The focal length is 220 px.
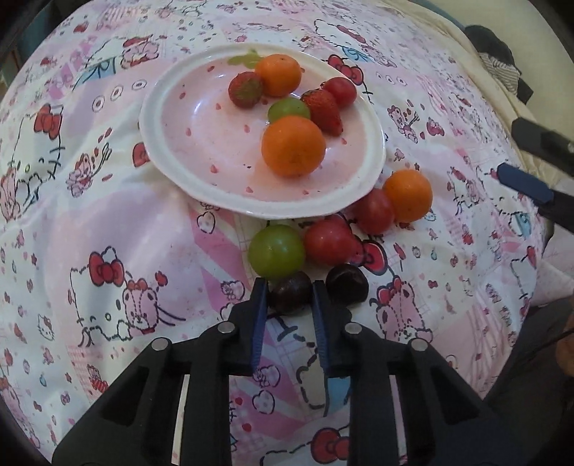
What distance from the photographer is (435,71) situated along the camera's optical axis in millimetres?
308

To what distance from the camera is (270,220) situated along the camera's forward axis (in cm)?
13.5

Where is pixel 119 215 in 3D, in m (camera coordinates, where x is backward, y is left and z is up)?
(-0.102, 0.100, 0.009)

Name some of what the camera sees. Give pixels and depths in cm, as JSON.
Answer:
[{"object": "white plate", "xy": [161, 118], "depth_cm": 12.7}, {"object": "green grape", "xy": [276, 251], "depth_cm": 11.8}, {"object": "patterned bedsheet", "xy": [107, 215], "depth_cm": 9.9}, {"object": "dark cherry", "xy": [290, 294], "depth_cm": 11.1}]

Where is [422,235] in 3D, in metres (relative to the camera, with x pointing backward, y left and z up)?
(-0.168, -0.117, -0.005)

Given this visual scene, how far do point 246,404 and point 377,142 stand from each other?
0.679ft

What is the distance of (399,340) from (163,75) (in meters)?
0.273

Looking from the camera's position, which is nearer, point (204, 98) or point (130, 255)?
point (130, 255)

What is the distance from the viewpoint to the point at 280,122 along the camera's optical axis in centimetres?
13.2

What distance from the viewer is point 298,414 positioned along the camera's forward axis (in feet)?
0.282

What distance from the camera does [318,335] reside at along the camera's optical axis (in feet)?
0.289

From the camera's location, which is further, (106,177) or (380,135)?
(380,135)

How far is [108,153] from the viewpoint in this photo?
0.116 meters

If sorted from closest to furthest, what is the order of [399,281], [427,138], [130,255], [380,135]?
[130,255]
[399,281]
[380,135]
[427,138]

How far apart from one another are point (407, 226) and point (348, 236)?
0.244ft

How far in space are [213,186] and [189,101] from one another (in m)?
0.097

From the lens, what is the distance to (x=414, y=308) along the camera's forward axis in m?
0.138

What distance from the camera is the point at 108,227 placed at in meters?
0.098
